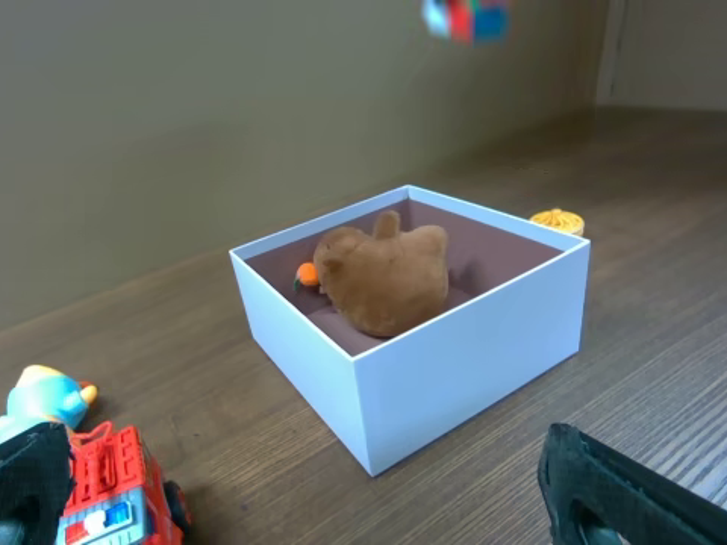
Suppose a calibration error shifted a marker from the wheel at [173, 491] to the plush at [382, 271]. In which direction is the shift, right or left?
right
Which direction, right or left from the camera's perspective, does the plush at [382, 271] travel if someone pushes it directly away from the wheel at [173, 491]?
right
